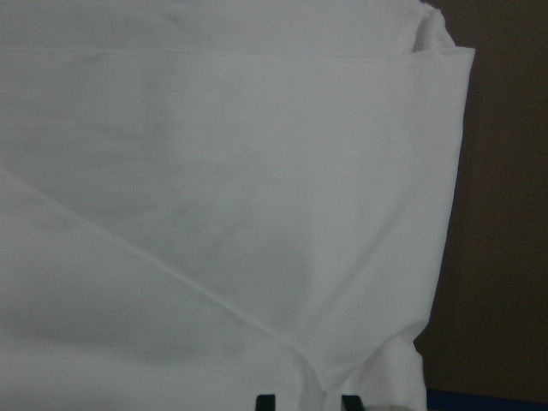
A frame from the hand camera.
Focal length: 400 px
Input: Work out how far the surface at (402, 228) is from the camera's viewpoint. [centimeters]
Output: about 23.4 centimeters
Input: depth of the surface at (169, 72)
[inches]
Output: about 9.1 inches
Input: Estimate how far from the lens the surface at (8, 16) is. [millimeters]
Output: about 221 millimeters
